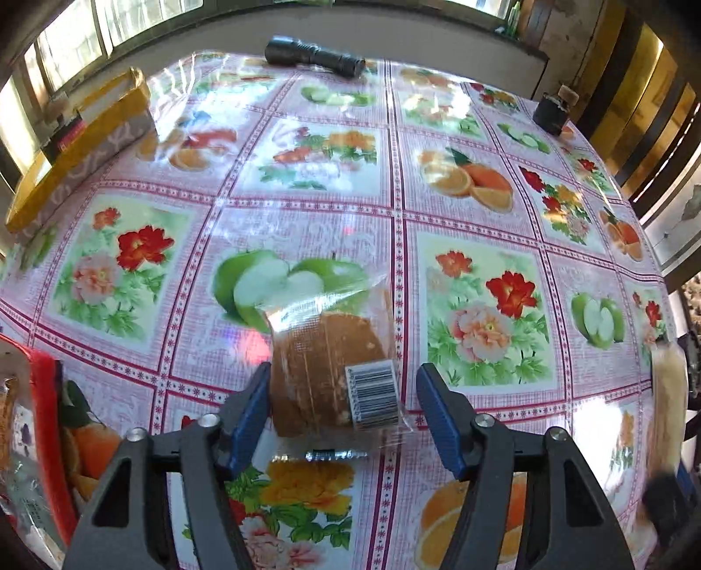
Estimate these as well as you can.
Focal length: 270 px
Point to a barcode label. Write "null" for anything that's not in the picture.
(375, 393)
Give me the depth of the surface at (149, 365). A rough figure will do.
0.11 meters.
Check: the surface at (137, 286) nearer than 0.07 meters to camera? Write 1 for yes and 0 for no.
0
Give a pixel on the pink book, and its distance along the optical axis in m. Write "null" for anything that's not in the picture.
null
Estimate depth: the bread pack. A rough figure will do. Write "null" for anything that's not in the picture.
0.10 meters.
